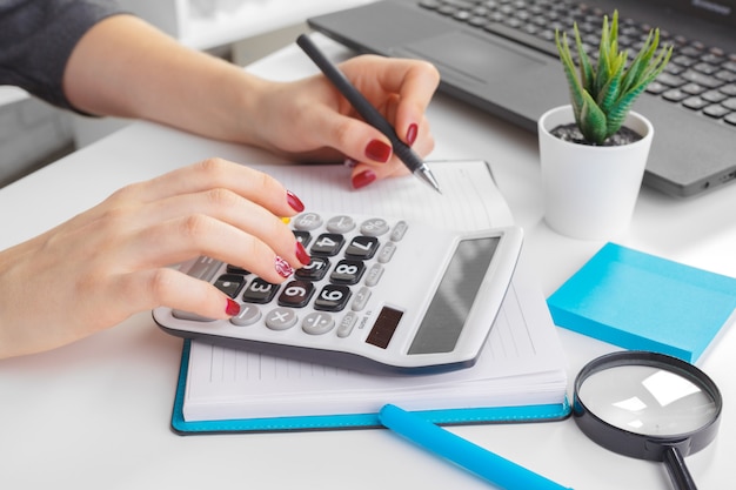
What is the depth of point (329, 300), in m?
0.54
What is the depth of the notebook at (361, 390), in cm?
49.2
